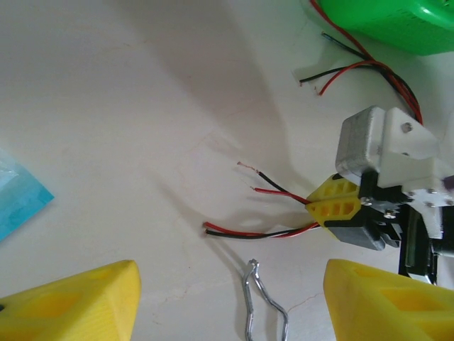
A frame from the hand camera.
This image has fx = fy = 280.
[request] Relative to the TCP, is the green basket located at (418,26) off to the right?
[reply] yes
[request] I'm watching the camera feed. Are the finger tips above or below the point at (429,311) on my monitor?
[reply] above
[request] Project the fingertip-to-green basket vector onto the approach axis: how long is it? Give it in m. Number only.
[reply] 0.223
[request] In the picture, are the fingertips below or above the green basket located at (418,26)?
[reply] below
